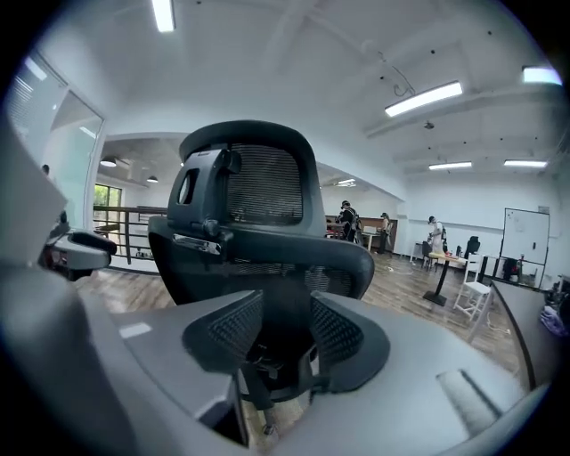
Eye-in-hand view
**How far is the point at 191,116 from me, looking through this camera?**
~1429 millimetres.

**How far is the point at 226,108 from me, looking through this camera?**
~1599 millimetres.

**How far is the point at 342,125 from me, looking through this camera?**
~2355 millimetres.

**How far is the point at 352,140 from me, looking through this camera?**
~2557 millimetres.

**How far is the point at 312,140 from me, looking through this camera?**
~2256 millimetres.

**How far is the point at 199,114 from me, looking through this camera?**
~1472 millimetres.

